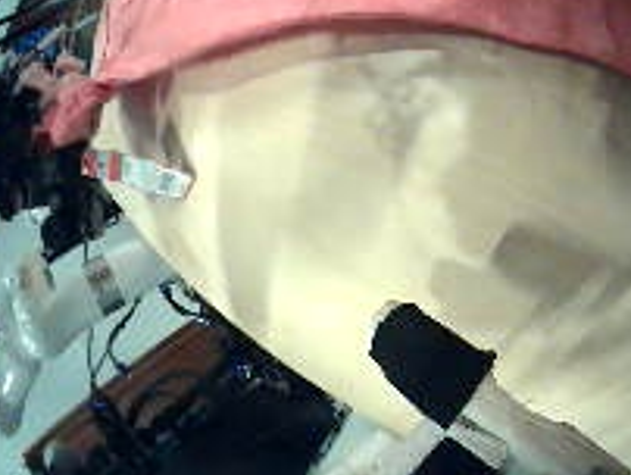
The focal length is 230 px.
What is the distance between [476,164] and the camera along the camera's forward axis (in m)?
0.077

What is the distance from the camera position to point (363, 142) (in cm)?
10.1

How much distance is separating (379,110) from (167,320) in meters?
1.898

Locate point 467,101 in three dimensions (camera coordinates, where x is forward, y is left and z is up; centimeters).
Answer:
(7.0, -5.5, 5.3)

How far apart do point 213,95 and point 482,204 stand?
0.576ft

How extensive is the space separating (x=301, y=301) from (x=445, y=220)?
0.115m

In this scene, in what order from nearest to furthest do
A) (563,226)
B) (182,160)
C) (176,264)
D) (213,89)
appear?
(563,226)
(213,89)
(182,160)
(176,264)

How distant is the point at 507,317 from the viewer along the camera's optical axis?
87 millimetres

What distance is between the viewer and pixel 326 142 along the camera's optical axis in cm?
11.1

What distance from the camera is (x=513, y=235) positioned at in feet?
0.249

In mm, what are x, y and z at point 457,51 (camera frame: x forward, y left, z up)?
(64, -51, 72)

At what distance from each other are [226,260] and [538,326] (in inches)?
9.06

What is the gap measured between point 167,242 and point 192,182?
5.40 inches

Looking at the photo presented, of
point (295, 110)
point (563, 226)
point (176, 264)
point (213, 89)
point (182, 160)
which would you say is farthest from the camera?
point (176, 264)

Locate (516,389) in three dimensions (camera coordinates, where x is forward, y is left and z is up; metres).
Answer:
(0.092, -0.118, -0.092)

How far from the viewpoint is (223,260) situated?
21.3 cm

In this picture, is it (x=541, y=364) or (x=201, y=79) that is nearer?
(x=541, y=364)

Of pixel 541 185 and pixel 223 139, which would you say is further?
pixel 223 139

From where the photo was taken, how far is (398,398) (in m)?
0.151

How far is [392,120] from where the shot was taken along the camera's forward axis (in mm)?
90

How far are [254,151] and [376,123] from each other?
0.079 meters

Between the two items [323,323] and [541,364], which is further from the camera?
[323,323]

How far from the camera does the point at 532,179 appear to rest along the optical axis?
65 mm
